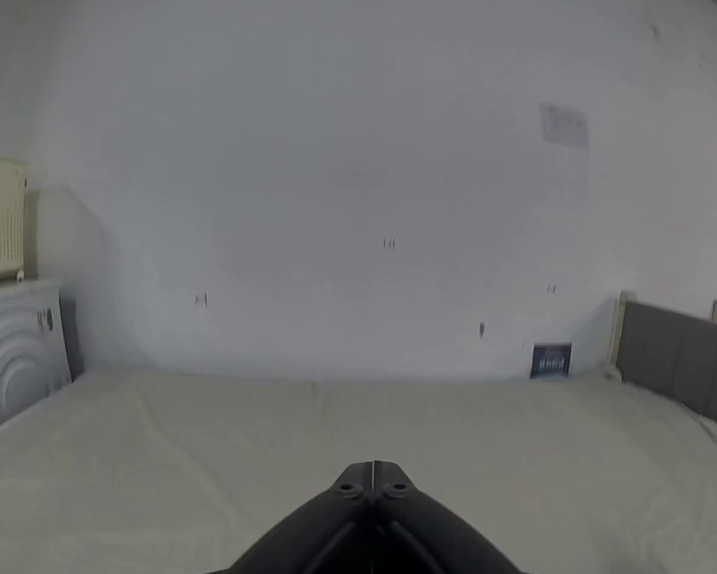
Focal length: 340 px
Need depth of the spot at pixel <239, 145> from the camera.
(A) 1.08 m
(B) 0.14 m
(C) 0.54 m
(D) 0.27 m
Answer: (A)
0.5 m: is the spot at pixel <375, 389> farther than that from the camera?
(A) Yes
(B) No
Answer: (A)
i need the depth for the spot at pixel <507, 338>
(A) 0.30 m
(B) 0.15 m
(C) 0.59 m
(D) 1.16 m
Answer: (D)
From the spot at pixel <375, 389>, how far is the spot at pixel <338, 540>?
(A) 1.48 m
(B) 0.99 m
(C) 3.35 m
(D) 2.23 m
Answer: (B)
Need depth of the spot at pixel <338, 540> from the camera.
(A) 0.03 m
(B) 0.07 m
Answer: (B)
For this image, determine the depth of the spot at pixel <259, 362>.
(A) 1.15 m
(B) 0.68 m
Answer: (A)
